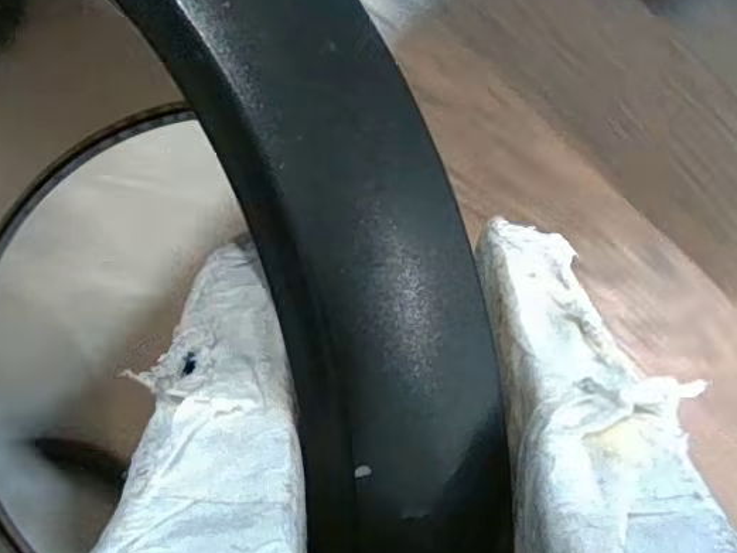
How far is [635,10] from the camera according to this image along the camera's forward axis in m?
0.942

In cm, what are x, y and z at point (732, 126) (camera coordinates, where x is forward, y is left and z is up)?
(93.1, -35.8, 14.8)

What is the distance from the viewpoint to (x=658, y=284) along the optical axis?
33.83 inches

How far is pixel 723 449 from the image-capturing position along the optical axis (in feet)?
2.734

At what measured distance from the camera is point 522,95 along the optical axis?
867 millimetres

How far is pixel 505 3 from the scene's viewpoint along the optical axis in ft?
2.915

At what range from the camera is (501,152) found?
0.850m

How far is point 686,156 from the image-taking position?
91.1 centimetres

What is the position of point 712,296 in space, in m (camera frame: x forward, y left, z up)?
(0.869, -0.317, -0.019)

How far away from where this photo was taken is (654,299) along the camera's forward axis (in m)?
0.853

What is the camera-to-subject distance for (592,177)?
0.871 meters

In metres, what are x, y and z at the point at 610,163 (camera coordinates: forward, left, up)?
(0.883, -0.226, 0.106)
